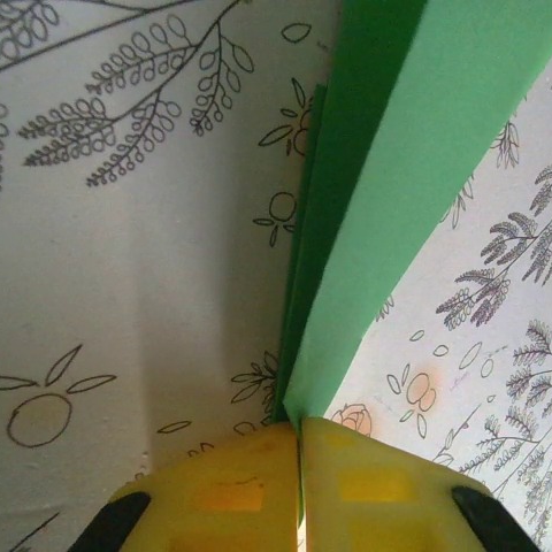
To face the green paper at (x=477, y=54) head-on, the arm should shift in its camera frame up.
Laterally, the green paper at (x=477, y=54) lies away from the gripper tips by 3.5 cm right.
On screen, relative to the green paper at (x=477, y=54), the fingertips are lower.
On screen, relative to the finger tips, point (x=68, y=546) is lower.
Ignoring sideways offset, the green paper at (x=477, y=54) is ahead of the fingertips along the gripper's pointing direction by 3.0 cm.
